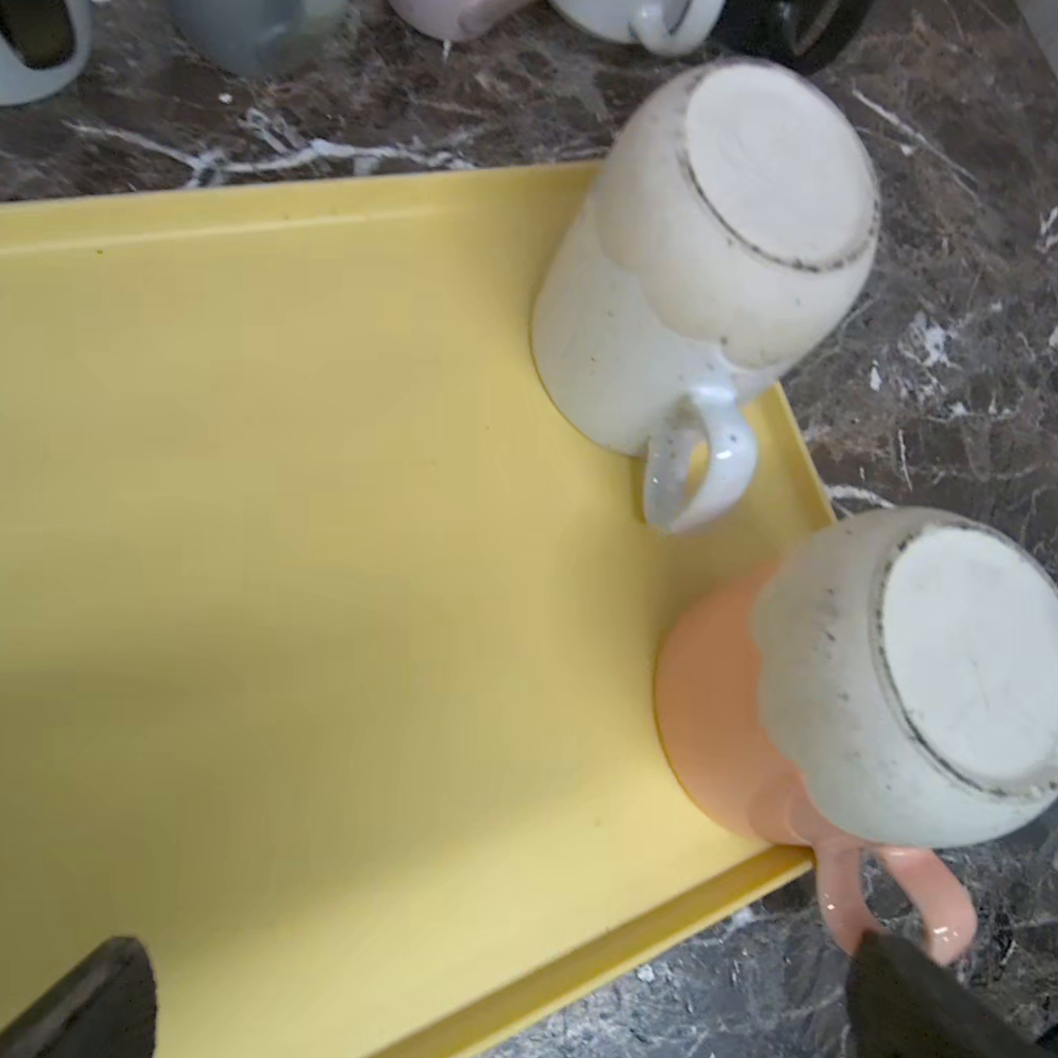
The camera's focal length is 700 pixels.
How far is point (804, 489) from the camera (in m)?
0.287
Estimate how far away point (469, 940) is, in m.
0.215
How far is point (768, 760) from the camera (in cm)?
19.8
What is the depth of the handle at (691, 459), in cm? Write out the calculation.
Real span: about 3.8 cm
Opposite edges: (670, 411), (717, 516)
Span in pixels = sqrt((717 - 670)^2 + (516 - 411)^2) = 115 px
Depth = focal length * real span / span in pixels = 700 * 3.8 / 115 = 23.1 cm
